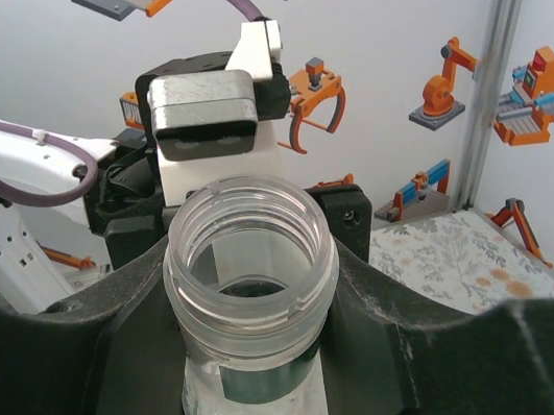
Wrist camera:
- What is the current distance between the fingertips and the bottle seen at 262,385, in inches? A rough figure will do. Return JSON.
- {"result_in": 2}
